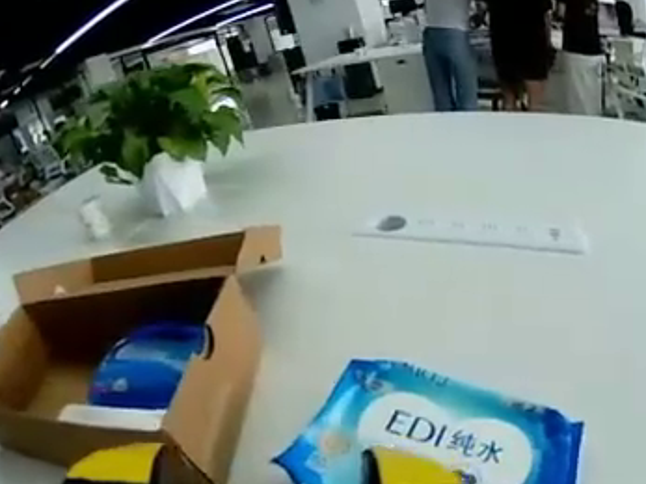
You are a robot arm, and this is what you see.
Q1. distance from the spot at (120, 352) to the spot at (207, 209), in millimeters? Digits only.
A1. 453

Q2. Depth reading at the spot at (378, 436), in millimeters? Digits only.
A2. 215

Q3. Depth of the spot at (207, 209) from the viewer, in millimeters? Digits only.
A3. 722

